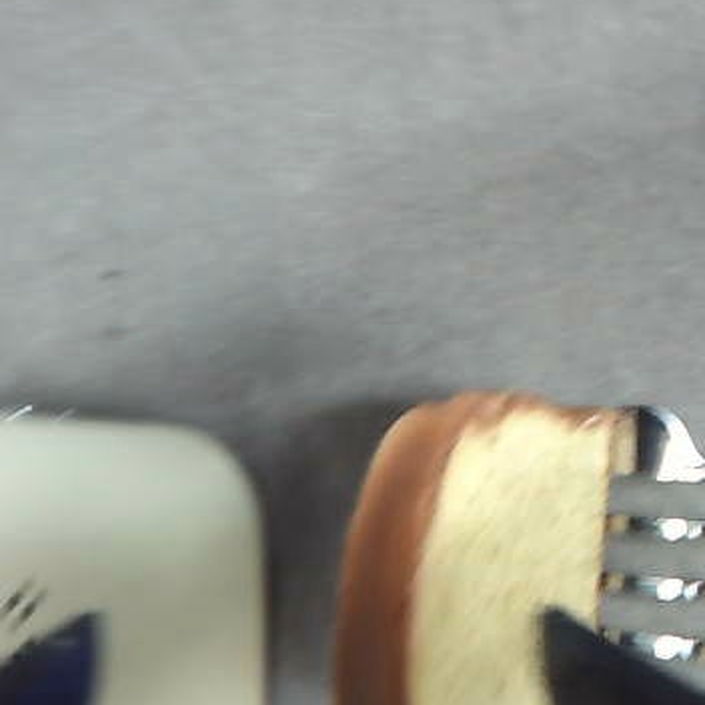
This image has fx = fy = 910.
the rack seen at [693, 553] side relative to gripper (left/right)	right
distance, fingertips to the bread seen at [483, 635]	9.5 cm
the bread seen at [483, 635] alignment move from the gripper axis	right 3.9 cm, down 4.5 cm
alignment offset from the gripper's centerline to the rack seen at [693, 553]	right 12.1 cm, down 6.1 cm
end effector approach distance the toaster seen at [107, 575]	10.4 cm
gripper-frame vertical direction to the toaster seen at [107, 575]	down
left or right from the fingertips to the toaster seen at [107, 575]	left
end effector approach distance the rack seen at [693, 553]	14.9 cm
